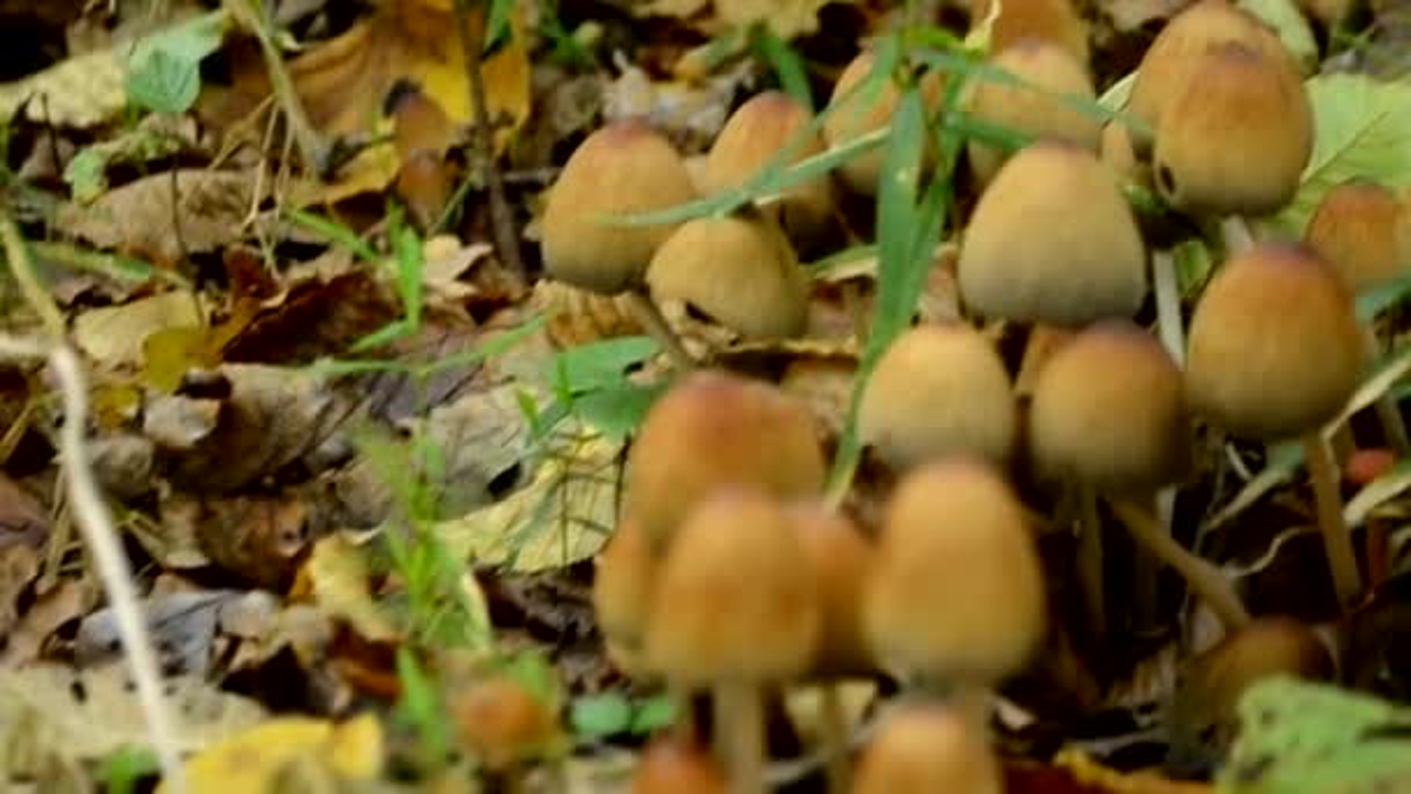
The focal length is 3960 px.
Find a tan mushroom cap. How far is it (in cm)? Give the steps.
Location: (954, 576)
Edges: (954, 458), (954, 676)
Size in the image = 676 − 458 = 218 px
True size ≈ 2.7 cm
Distance from the camera = focal length × true size ÷ size in the image = 3960 × 2.7 ÷ 218 = 49.0 cm
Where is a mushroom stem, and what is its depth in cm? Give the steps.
Location: (1333, 518)
Edges: (1314, 430), (1349, 604)
Size in the image = √((1349 − 1314)² + (604 − 430)²) = 177 px
True size ≈ 2.7 cm
Distance from the camera = focal length × true size ÷ size in the image = 3960 × 2.7 ÷ 177 = 60.4 cm
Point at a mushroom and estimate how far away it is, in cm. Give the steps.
Location: (1279, 367)
Edges: (1247, 251), (1344, 604)
Size in the image = √((1344 − 1247)² + (604 − 251)²) = 366 px
True size ≈ 5.1 cm
Distance from the camera = focal length × true size ÷ size in the image = 3960 × 5.1 ÷ 366 = 55.2 cm
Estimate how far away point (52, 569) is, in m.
0.715
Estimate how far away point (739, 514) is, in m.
0.488
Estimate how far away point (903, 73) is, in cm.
63.8
